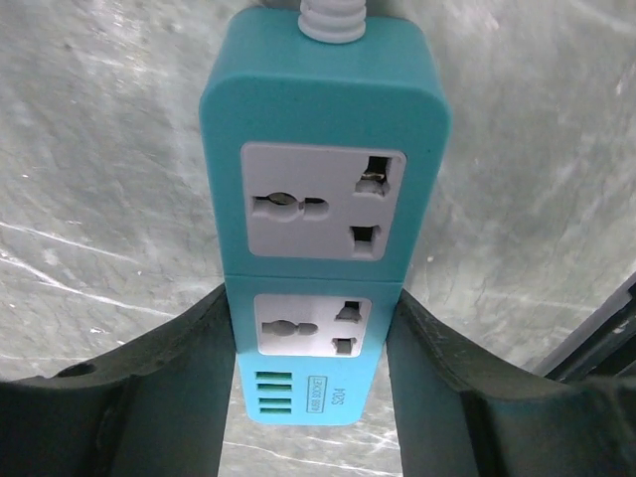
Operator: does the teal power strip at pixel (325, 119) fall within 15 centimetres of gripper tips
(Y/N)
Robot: Y
